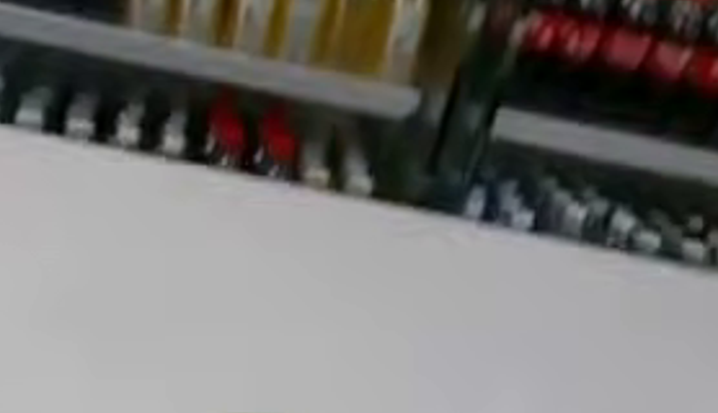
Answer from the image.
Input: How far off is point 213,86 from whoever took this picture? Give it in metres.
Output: 1.42 m.
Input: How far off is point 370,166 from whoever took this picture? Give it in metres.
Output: 1.41 m.
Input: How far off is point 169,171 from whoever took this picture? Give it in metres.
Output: 0.52 m.
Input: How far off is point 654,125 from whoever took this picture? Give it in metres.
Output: 1.39 m.
